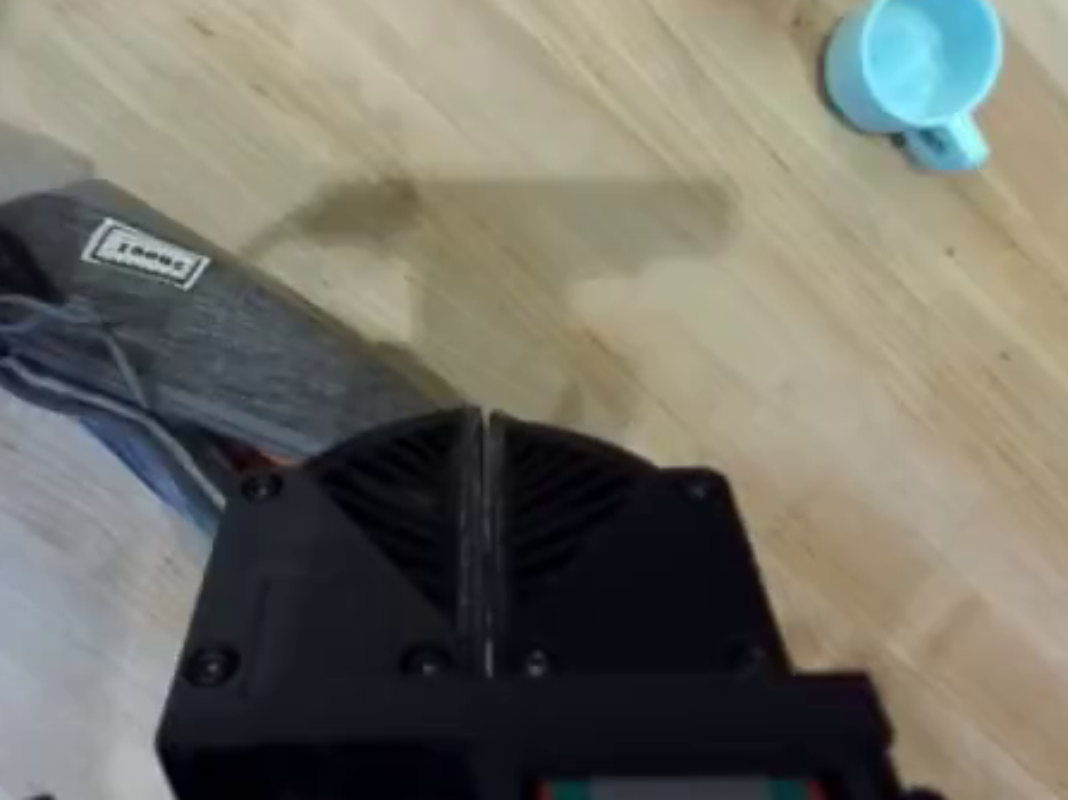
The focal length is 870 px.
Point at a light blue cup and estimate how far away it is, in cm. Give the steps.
Location: (916, 48)
Edges: (827, 53), (994, 79)
Span in the image = sqrt((994 - 827)**2 + (79 - 53)**2) = 169 px
Actual span ~ 6.1 cm
Depth = focal length * actual span / span in the image = 870 * 6.1 / 169 = 31.4 cm
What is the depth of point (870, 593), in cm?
38.9
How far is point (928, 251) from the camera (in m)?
0.374
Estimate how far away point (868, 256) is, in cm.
37.1
